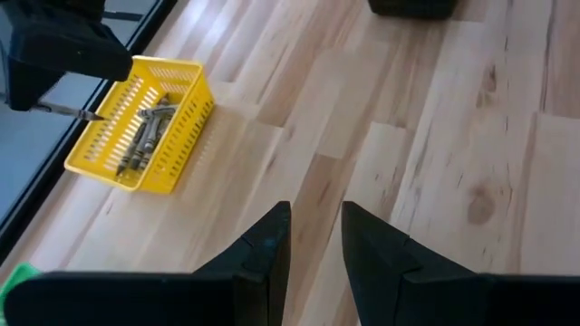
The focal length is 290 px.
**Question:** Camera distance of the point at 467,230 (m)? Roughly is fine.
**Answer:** 0.24 m

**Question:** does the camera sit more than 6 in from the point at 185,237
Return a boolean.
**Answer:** true

